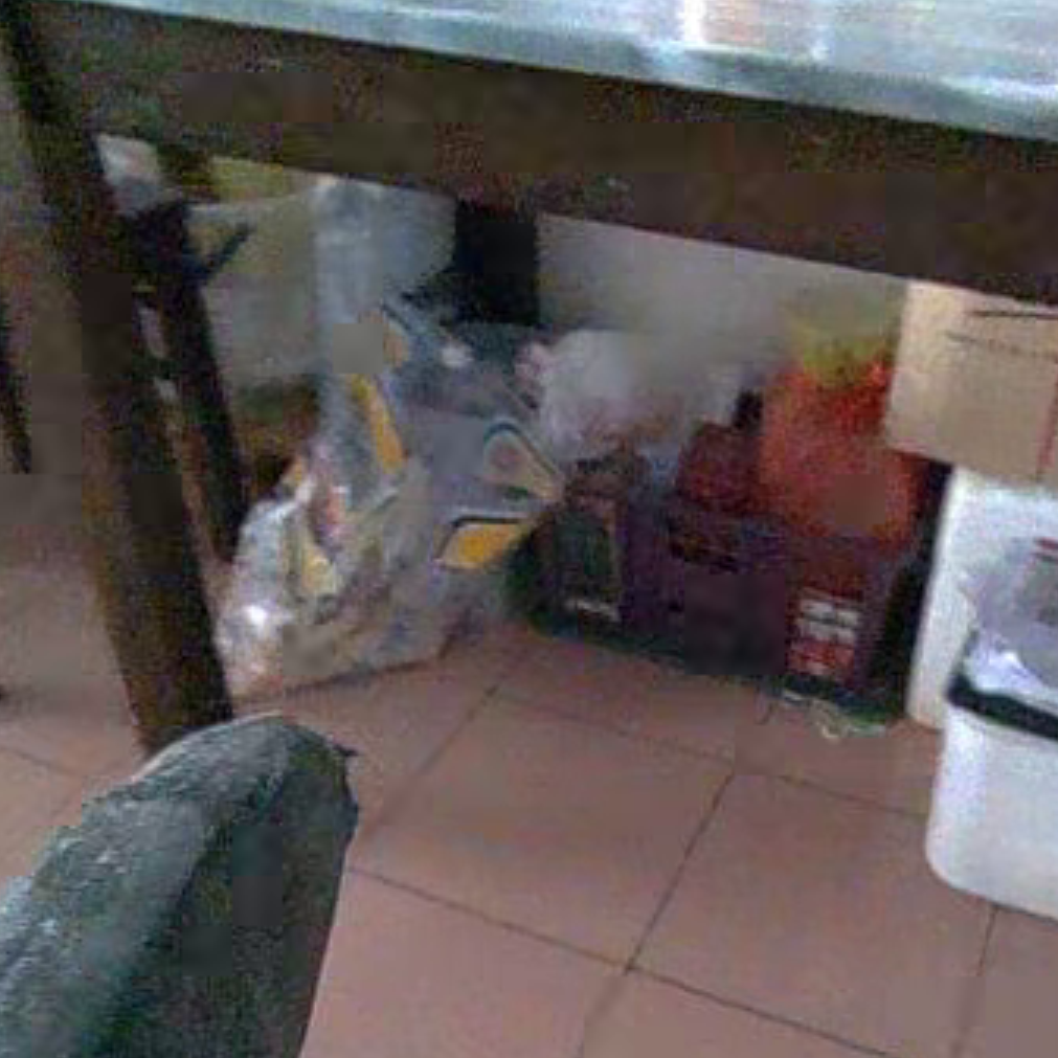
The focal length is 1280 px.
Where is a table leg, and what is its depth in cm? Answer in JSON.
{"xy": [26, 142], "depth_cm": 79.4}
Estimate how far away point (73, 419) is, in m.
0.927
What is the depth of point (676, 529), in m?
1.326
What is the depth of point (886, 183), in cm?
60.9
